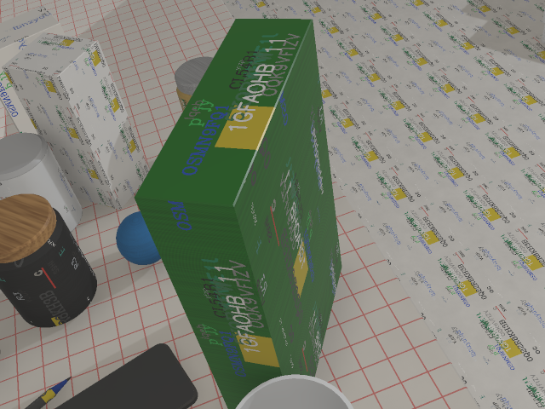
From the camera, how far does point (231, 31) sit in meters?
0.43

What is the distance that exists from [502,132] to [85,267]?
5.315 feet

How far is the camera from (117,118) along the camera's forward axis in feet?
2.27

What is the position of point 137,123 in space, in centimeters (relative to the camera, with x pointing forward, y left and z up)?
(84.9, 18.3, 11.0)

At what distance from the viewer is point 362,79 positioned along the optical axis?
2242 millimetres

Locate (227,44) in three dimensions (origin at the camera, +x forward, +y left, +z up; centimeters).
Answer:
(42.3, 3.0, 10.8)

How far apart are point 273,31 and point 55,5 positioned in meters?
0.85

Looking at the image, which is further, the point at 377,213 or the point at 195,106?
the point at 377,213

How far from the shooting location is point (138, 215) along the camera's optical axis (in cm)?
64.3

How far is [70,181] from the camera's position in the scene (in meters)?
0.74

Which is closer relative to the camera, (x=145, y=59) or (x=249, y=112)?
(x=249, y=112)

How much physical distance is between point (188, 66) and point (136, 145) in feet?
0.37

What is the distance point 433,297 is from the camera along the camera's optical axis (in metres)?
1.57

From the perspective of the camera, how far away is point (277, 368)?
17.04 inches

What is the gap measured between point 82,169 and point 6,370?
0.747ft

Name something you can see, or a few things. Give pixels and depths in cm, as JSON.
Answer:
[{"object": "box", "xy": [250, 207], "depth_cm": 34.1}]

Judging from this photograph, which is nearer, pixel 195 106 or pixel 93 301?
pixel 195 106

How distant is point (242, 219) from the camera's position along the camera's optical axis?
0.33 m
